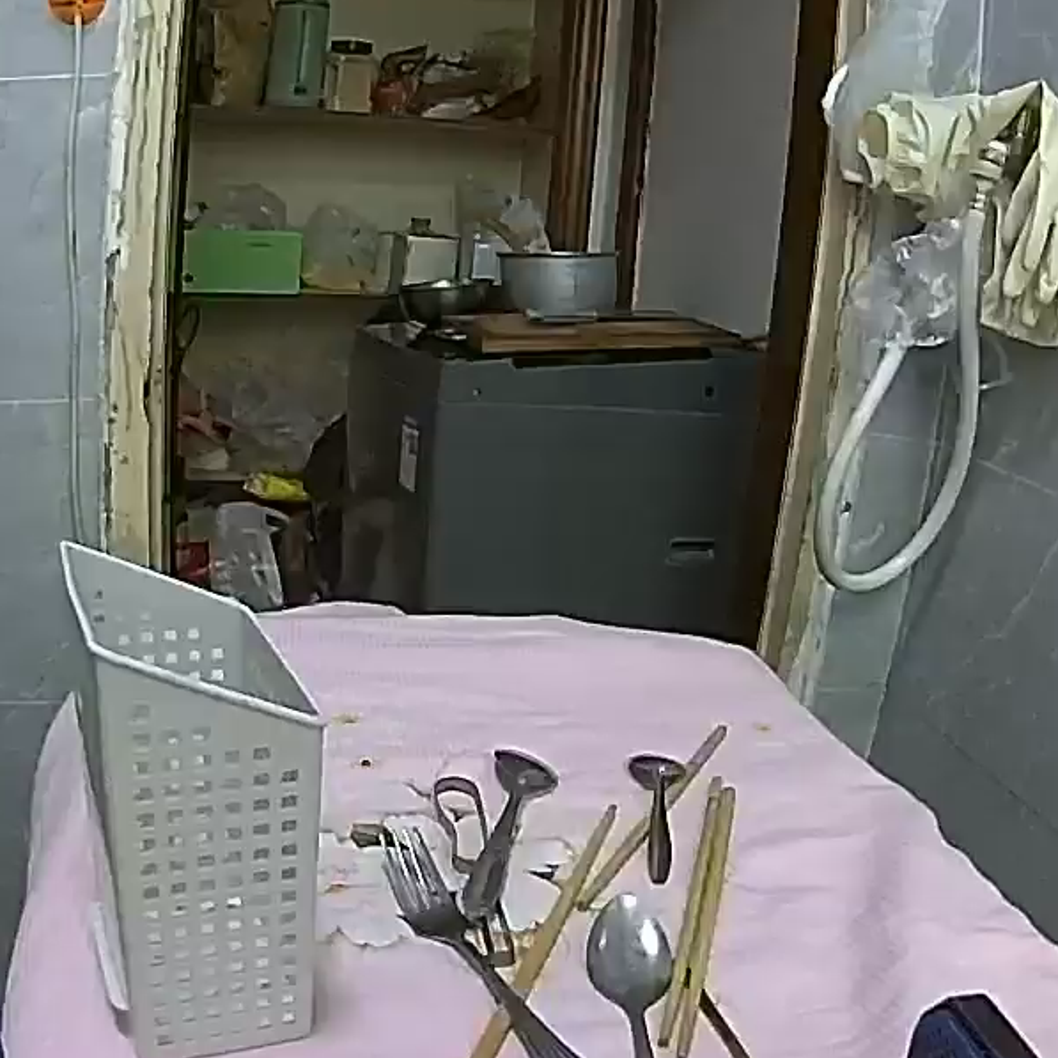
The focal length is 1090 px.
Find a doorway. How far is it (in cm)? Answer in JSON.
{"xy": [615, 156], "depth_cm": 197.3}
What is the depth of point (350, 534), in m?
1.805
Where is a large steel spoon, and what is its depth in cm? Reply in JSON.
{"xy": [635, 957], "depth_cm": 43.9}
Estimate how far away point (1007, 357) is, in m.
0.952
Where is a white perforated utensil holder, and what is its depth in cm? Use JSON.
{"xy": [202, 725], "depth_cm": 33.0}
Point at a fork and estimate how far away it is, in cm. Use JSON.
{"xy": [429, 910], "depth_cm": 48.6}
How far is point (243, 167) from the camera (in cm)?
203.8
